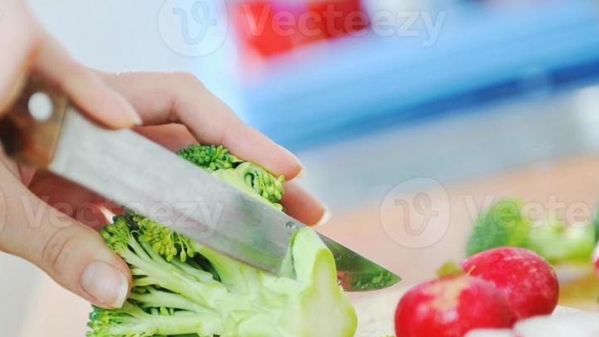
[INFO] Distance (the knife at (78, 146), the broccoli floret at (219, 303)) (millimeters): 101
